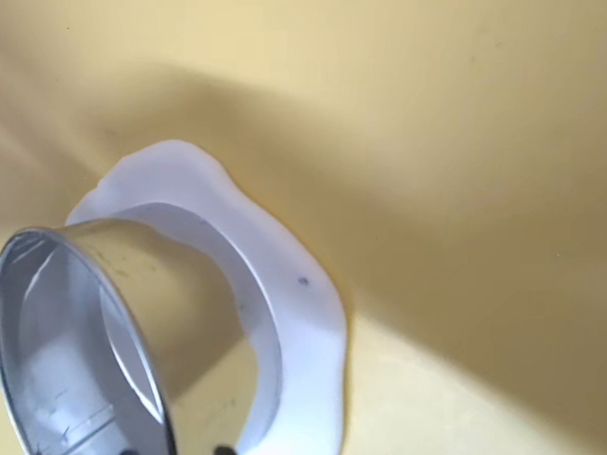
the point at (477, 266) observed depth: 108 mm
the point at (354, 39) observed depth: 106 mm
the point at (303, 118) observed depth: 116 mm
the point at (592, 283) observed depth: 100 mm
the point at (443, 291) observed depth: 113 mm
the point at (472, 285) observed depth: 110 mm
